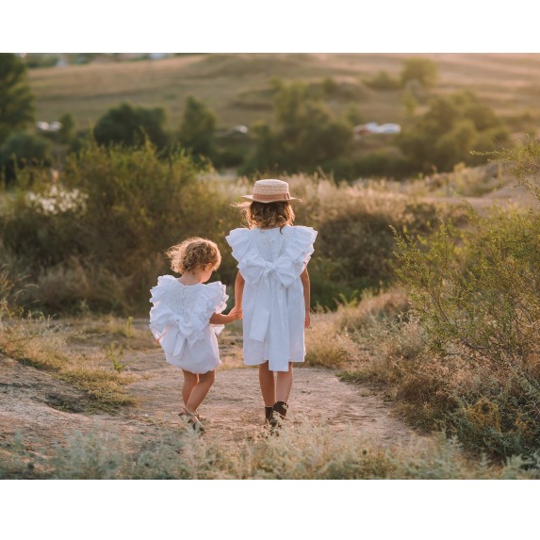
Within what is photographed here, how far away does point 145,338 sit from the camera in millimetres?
9377

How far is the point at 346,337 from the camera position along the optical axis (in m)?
8.07

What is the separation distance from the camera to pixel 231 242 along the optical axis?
20.0 ft

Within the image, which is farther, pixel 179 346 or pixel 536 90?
pixel 536 90

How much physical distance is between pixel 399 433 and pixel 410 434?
0.08 m

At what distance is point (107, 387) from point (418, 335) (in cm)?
246

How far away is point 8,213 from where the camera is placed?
12652 mm

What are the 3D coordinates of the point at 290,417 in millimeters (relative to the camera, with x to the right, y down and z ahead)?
(145, 1028, 6414)

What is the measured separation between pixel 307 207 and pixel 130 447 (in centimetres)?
743

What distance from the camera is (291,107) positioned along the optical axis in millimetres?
43942

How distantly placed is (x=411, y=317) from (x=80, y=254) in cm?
613

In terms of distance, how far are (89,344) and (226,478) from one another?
4.20 m

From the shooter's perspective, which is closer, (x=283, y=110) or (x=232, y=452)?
(x=232, y=452)

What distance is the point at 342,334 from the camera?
8.46m

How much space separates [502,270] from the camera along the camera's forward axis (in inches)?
248

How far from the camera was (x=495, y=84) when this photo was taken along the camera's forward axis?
6071cm

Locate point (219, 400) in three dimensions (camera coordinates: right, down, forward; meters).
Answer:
(-0.38, 0.98, 6.91)

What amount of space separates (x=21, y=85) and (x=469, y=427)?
5215 centimetres

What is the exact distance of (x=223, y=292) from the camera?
6.10 metres

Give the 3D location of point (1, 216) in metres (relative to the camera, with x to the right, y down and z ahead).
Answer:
(-3.72, -0.74, 12.69)

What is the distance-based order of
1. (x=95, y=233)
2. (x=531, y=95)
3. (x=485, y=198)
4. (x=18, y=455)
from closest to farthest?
1. (x=18, y=455)
2. (x=95, y=233)
3. (x=485, y=198)
4. (x=531, y=95)

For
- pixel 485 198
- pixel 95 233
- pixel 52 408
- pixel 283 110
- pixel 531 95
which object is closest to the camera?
pixel 52 408

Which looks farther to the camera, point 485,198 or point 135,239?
point 485,198
